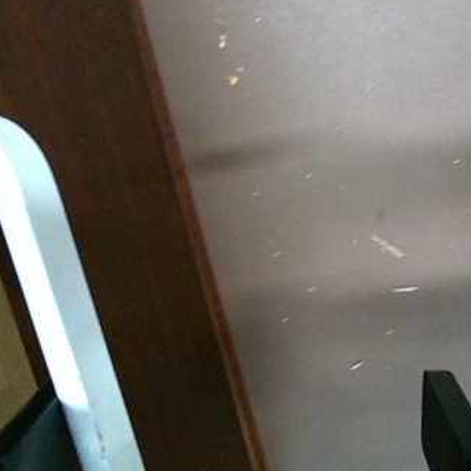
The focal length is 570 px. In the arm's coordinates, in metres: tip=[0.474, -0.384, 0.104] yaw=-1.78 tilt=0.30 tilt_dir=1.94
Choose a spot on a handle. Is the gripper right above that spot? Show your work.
Handle: at (39, 243)
Where the gripper would land: (331, 247)
Error right in the picture ≈ -0.038 m
Error up in the picture ≈ 0.055 m
Picture right, in the arm's axes = (cos(yaw), sin(yaw)) = (cos(-1.78), sin(-1.78)) = (-0.208, -0.978)
Picture up, in the arm's axes = (-sin(yaw), cos(yaw)) = (0.978, -0.208)
Move = error right × picture right + error up × picture up = -0.038 × (-0.208, -0.978) + 0.055 × (0.978, -0.208) = (0.062, 0.026) m
Target = tip + move = (0.474, -0.384) + (0.062, 0.026) = (0.536, -0.358) m
Distance to move = √(0.062² + 0.026²) = 0.067 m
Lined up (within 0.02 m)? 0.067 ≥ 0.02, so no
